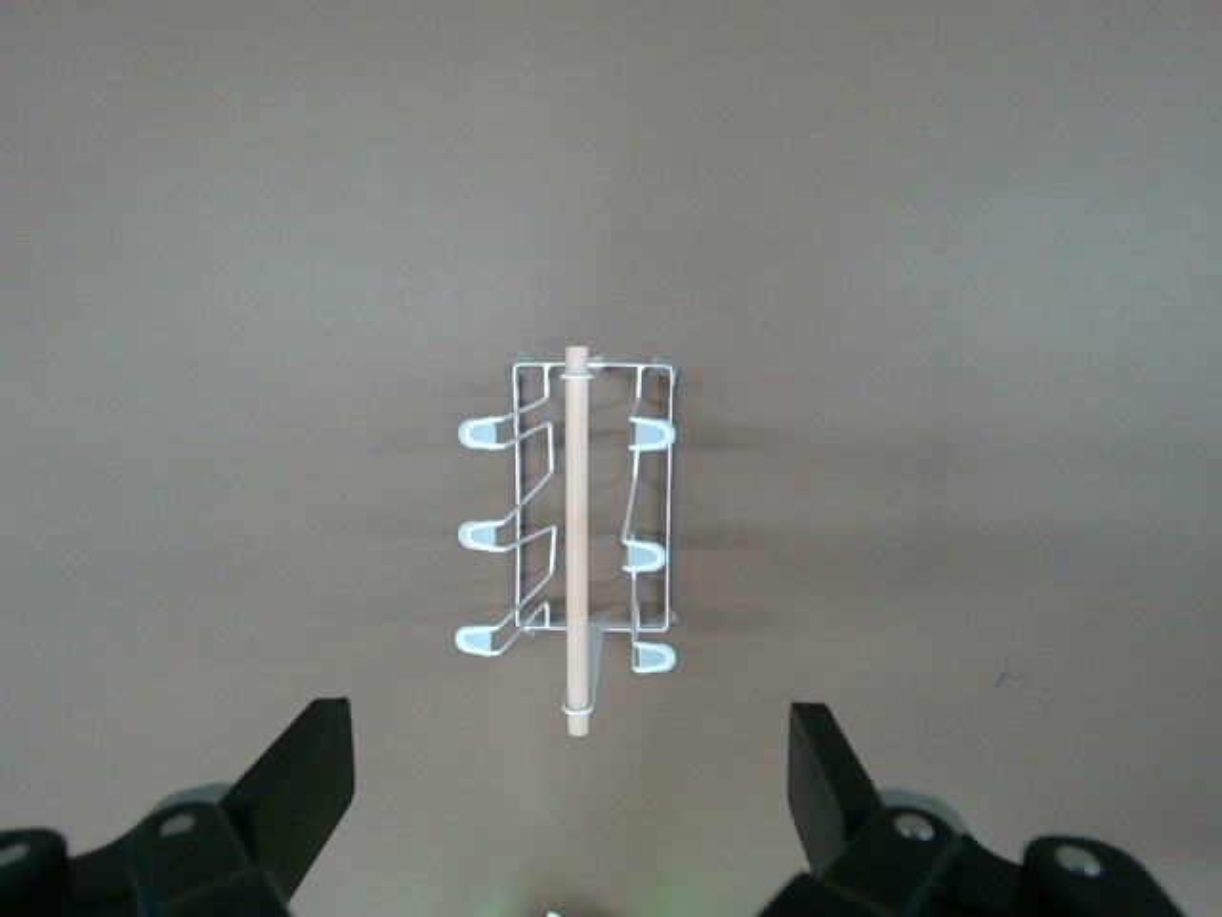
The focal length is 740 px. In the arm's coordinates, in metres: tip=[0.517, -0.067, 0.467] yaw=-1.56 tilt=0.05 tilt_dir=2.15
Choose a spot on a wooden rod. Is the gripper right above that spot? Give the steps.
Wooden rod: pixel (579, 354)
Going straight down, the gripper lands at: (627, 477)
Error right in the picture ≈ -0.022 m
Error up in the picture ≈ 0.097 m
Picture right, in the arm's axes = (cos(yaw), sin(yaw)) = (cos(-1.56), sin(-1.56)) = (0.011, -1.000)
Picture up, in the arm's axes = (-sin(yaw), cos(yaw)) = (1.000, 0.011)
Move = error right × picture right + error up × picture up = -0.022 × (0.011, -1.000) + 0.097 × (1.000, 0.011) = (0.097, 0.023) m
Goal = tip + move = (0.517, -0.067) + (0.097, 0.023) = (0.614, -0.044) m
Distance to move = √(0.097² + 0.023²) = 0.100 m
Lined up (within 0.02 m)? 0.100 ≥ 0.02, so no
